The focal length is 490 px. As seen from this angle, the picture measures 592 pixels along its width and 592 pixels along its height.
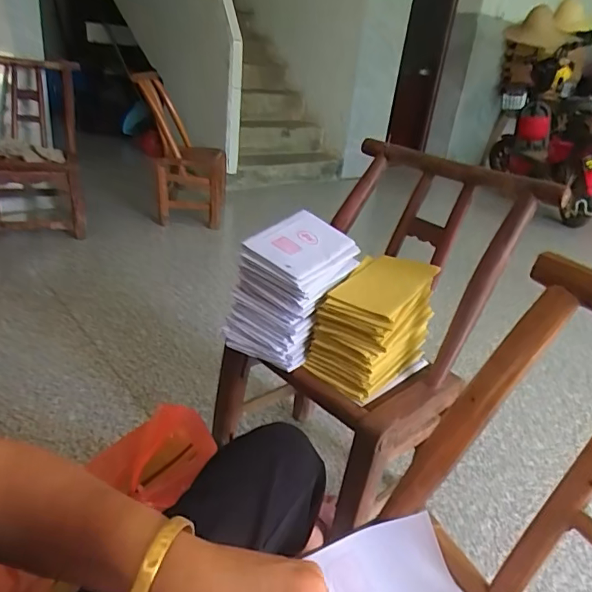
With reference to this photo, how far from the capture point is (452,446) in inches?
21.01

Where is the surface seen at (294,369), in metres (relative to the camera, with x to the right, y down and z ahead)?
(-0.003, 0.127, 0.857)

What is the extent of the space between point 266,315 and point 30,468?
557 millimetres

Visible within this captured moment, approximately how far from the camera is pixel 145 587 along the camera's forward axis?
23.7 cm

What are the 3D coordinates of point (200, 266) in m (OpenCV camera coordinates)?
(-0.368, -0.116, 1.895)

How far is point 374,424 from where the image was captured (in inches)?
29.01

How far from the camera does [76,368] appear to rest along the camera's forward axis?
128.5cm

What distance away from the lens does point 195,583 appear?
23.5cm

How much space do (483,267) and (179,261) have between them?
131.4 cm

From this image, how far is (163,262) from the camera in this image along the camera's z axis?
1.91 metres

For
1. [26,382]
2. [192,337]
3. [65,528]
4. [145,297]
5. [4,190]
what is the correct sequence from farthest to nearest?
[4,190]
[145,297]
[192,337]
[26,382]
[65,528]

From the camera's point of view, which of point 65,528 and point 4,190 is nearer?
point 65,528

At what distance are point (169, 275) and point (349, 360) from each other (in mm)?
1131

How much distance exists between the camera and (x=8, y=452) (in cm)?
33.7

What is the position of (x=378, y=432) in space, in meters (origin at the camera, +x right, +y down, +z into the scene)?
(0.123, 0.202, 0.734)

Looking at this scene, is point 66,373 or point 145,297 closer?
point 66,373

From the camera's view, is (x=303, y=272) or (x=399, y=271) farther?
(x=399, y=271)

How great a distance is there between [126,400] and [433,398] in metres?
0.74

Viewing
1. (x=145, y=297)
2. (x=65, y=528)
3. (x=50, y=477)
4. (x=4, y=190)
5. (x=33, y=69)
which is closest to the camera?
(x=65, y=528)

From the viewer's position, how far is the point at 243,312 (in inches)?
34.96

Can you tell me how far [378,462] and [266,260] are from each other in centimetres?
36.2

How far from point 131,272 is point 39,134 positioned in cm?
73.2

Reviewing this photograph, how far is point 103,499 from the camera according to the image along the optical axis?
0.945 ft
